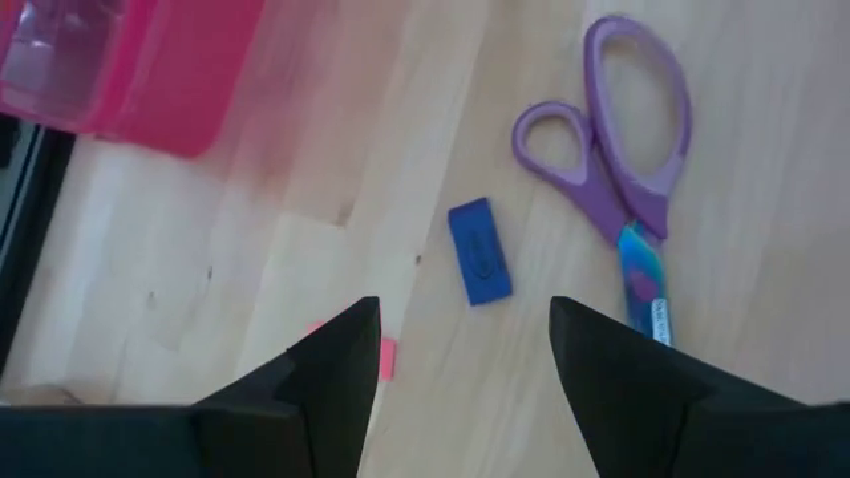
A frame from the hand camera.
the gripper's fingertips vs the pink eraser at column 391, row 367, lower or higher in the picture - higher
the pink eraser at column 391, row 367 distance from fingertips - 11.8 cm
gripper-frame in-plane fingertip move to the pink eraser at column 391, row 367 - 2.9 cm left, then 7.7 cm down
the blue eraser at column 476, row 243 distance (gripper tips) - 9.6 cm
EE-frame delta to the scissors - 7.2 cm right, then 1.1 cm up, then 8.3 cm forward
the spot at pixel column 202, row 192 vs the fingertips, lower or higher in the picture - higher
